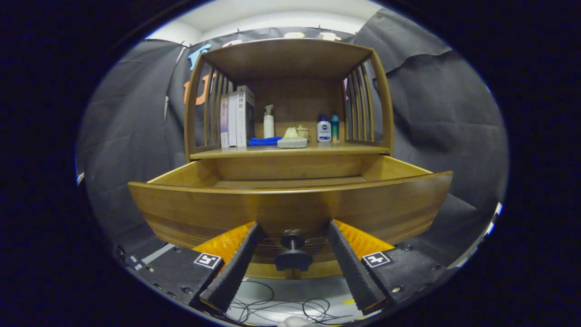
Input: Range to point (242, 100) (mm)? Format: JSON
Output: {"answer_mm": 458}
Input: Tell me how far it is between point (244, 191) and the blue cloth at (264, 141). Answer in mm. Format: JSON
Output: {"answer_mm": 407}
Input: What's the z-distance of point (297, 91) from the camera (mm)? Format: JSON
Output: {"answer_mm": 600}
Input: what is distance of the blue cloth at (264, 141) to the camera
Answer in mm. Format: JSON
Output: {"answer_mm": 510}
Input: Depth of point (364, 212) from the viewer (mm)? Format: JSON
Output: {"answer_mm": 141}
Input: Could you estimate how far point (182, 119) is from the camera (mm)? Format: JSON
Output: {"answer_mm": 811}
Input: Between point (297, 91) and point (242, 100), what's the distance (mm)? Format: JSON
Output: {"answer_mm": 280}
